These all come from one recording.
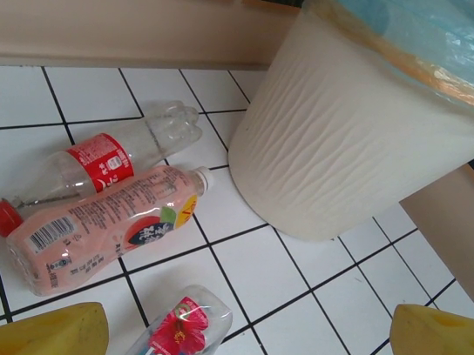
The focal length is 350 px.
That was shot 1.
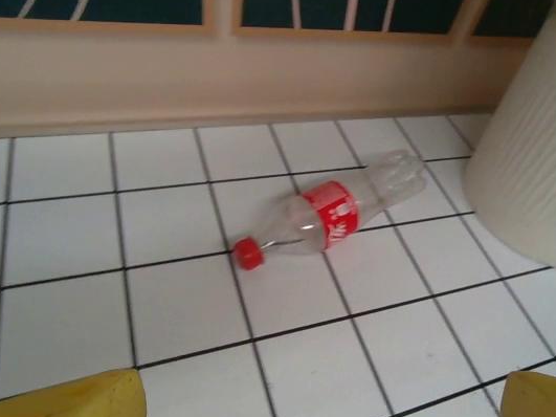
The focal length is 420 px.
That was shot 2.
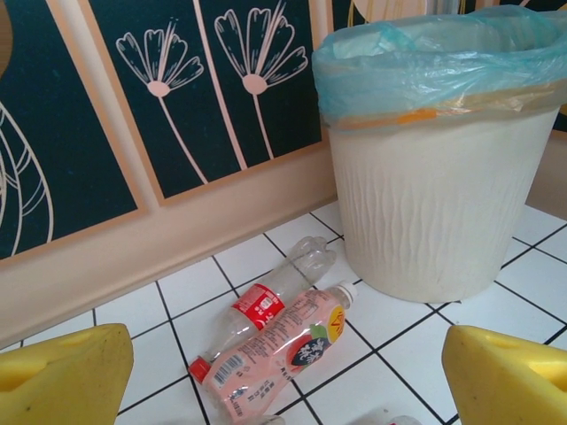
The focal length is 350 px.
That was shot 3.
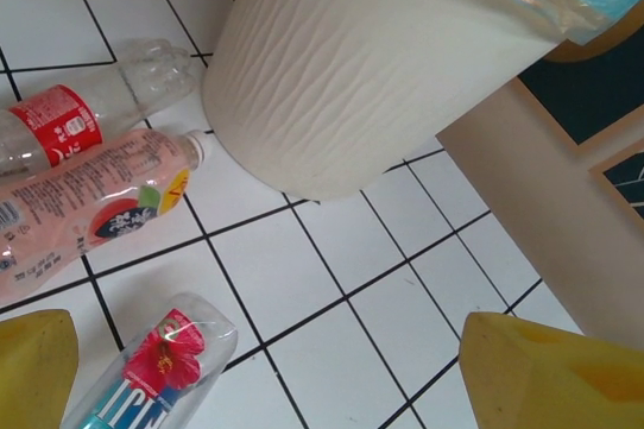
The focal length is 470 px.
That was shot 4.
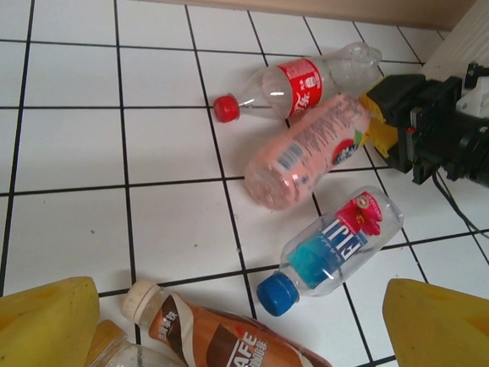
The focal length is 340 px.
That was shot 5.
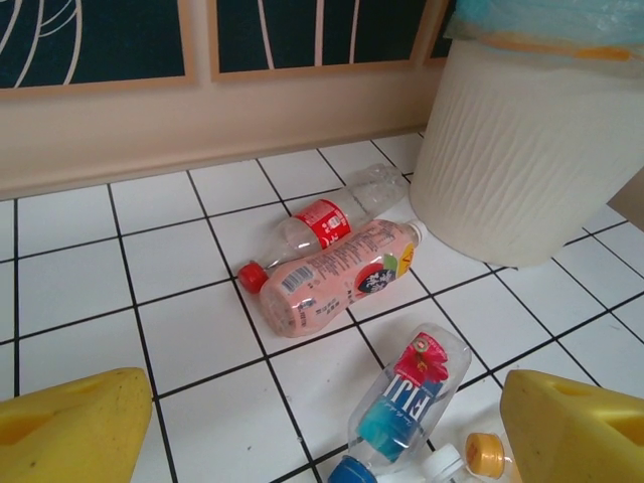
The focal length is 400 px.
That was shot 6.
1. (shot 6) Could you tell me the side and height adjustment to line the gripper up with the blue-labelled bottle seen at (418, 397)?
7.4 cm right, 17.3 cm down.
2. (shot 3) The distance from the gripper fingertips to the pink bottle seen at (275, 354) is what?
Approximately 29.1 cm.
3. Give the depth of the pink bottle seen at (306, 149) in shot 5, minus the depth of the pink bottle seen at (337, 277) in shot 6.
-5.1 cm.
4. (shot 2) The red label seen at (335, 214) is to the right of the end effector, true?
Yes.
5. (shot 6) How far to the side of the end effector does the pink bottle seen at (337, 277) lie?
1.4 cm right.
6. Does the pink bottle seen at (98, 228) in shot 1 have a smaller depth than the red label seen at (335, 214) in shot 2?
Yes.
